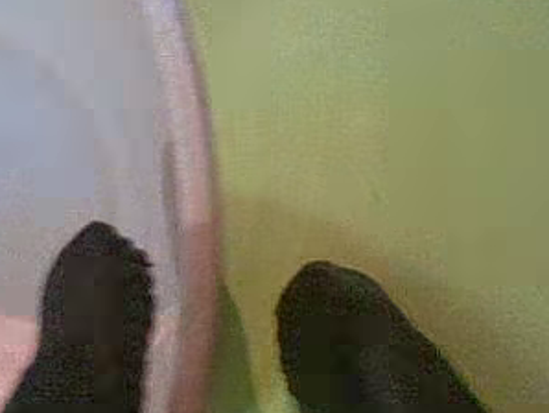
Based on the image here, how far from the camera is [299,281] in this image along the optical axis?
95 mm

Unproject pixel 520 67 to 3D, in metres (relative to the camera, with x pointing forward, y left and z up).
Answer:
(0.103, -0.031, 0.018)

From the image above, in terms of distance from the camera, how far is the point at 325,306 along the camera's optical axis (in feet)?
0.284

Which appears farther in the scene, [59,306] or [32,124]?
[32,124]

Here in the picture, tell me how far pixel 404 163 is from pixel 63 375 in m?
0.060

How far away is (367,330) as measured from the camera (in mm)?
81

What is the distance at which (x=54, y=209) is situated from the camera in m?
0.131

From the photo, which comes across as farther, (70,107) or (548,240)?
(70,107)

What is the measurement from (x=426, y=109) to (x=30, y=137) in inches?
2.69

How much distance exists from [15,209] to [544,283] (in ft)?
0.299

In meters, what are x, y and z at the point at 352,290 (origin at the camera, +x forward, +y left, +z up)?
(0.089, -0.009, -0.010)

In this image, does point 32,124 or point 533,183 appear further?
point 32,124

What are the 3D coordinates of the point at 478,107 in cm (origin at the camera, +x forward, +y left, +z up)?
(10.6, -2.7, 1.3)

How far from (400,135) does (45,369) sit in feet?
0.207

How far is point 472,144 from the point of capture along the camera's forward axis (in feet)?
0.345

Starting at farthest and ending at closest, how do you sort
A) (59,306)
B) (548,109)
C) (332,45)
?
(332,45)
(548,109)
(59,306)

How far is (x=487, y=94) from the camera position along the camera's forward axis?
10.5 centimetres

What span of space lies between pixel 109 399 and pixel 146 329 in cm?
1.6

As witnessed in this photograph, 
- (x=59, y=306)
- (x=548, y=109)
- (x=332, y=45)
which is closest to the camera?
(x=59, y=306)

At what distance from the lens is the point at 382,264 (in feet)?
0.362

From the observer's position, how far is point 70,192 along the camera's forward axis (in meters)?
0.129

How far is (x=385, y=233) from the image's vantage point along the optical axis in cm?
11.1

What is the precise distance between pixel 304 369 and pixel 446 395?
0.021 meters
